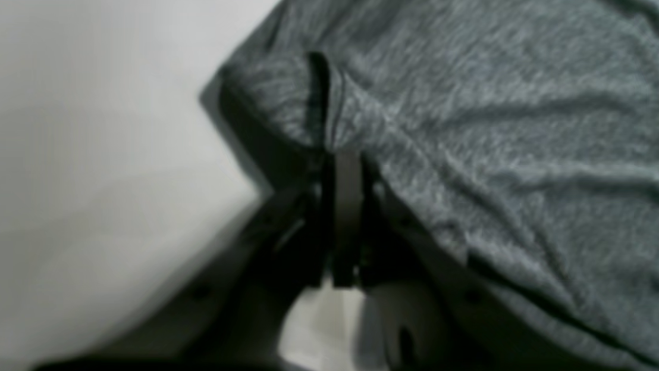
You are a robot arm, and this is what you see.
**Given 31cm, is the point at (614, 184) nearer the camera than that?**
yep

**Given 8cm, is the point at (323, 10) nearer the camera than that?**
nope

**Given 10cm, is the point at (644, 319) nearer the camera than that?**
nope

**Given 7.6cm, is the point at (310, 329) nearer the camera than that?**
nope

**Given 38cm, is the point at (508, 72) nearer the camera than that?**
yep

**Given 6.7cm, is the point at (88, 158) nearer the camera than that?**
nope

